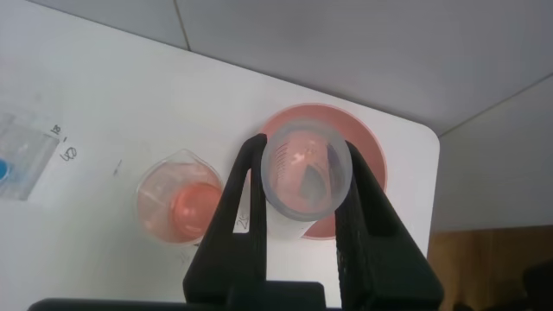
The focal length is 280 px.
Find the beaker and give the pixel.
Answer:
(180, 203)

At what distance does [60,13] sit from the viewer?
0.410 m

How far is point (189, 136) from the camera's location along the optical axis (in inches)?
14.54

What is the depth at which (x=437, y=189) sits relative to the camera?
0.623m

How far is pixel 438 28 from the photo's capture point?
26.0cm

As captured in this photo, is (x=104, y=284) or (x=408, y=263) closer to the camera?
(x=408, y=263)

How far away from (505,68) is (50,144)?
520 mm

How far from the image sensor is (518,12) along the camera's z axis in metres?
0.227

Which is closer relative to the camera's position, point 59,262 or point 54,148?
point 59,262

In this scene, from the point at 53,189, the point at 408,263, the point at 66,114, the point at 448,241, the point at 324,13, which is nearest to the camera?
the point at 408,263

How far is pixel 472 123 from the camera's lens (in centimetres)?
37.3

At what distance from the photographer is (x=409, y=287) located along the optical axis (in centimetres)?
6.6

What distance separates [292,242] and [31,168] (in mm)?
322

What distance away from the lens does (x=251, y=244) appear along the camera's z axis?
7.8cm

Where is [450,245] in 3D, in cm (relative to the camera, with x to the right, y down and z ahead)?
(66.8, 33.1, 105.6)

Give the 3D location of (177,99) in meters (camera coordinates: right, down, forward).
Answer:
(-0.133, -0.081, 0.384)

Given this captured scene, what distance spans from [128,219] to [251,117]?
200 mm

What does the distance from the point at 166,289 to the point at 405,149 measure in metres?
0.354
